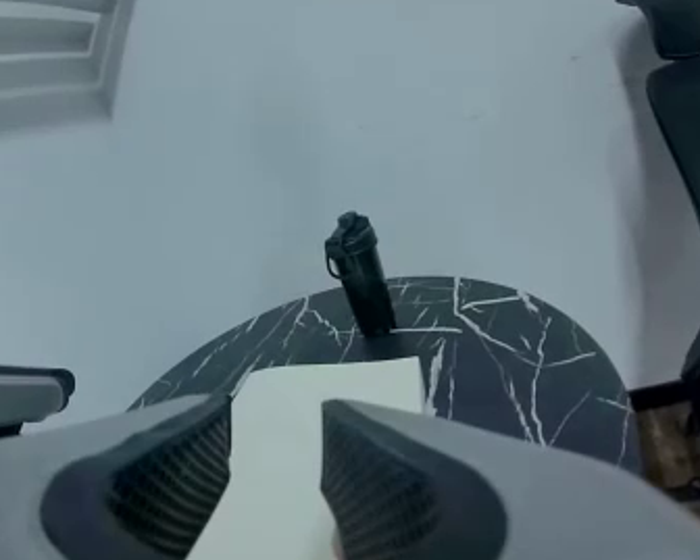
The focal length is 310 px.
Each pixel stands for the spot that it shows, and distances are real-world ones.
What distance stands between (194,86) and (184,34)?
0.715 ft

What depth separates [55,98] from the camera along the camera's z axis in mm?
849

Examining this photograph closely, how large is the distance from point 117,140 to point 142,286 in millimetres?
738

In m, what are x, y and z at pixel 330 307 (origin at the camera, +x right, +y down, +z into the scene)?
(-0.049, 0.069, 0.804)

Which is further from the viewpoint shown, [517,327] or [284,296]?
[284,296]

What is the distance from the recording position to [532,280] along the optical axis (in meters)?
0.88

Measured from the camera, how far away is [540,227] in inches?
32.43

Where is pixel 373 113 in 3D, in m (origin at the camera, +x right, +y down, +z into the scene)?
(0.084, -0.463, 0.827)

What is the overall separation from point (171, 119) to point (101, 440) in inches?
52.14

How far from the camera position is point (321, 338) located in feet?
2.21

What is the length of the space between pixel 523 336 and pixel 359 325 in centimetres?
28.0

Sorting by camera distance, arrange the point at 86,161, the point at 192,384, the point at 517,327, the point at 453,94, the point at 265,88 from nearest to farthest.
the point at 517,327
the point at 192,384
the point at 453,94
the point at 265,88
the point at 86,161

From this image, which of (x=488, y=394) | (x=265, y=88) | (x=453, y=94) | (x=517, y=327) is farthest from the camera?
(x=265, y=88)

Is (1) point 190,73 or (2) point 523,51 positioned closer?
(2) point 523,51

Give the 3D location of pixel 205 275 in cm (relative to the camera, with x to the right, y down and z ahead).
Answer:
(-61.9, -1.0, 125.8)

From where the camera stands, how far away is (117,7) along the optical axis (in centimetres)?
83.9

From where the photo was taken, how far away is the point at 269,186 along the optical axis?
3.272ft

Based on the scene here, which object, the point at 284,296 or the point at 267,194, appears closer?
the point at 267,194

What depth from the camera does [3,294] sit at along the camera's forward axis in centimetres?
66.1

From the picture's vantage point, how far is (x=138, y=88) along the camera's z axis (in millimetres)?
990

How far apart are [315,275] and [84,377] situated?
3.179ft

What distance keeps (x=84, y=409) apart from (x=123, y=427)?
1.30m

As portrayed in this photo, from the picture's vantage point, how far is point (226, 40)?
0.83 metres
